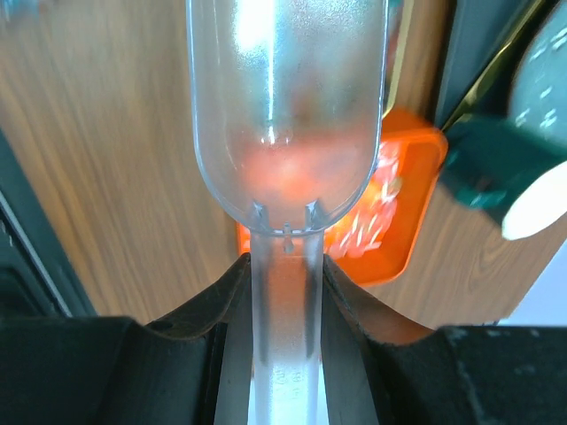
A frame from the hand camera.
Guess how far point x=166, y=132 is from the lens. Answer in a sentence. It's about 28.9 centimetres away.
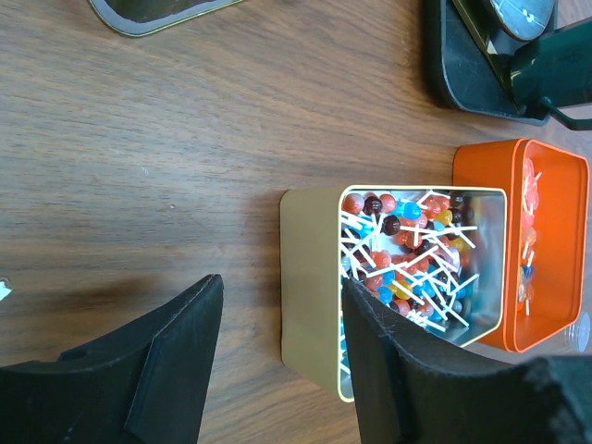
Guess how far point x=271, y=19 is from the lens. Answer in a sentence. It's about 20.4 centimetres away.
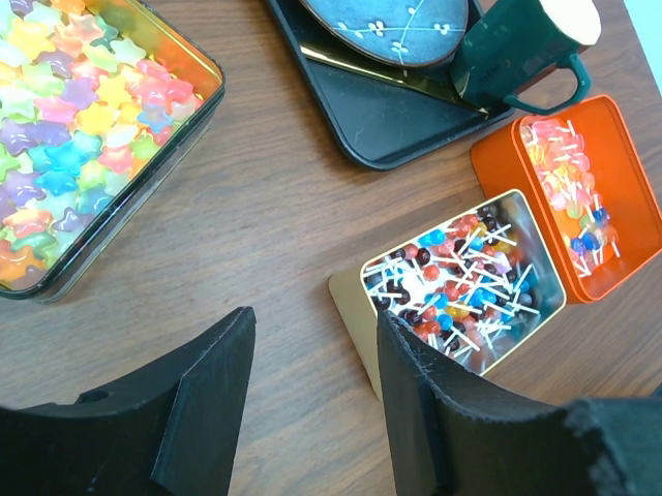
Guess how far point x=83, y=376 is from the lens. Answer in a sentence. It's about 23.0 centimetres away.
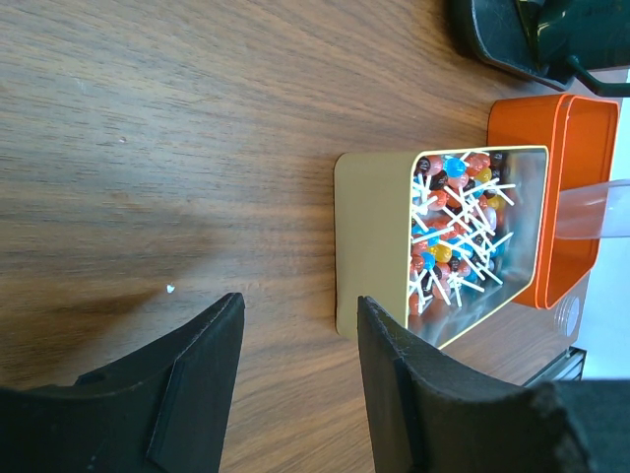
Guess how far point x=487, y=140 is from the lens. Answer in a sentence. It's about 33.2 centimetres away.
